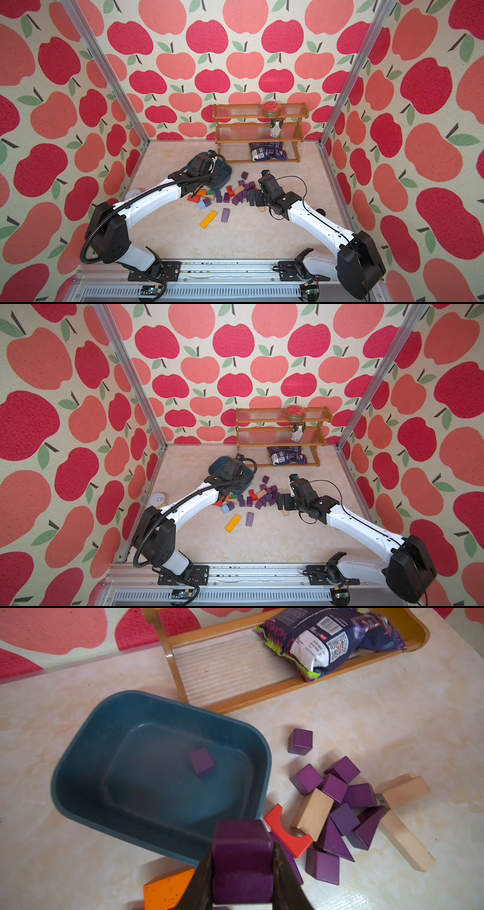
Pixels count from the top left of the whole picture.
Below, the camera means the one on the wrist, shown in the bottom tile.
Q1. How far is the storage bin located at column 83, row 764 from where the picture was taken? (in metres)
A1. 0.22 metres

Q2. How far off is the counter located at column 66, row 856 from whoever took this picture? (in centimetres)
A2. 23 centimetres

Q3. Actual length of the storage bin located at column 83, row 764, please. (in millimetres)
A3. 244 millimetres

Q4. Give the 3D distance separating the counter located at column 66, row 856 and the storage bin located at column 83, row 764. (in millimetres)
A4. 118 millimetres

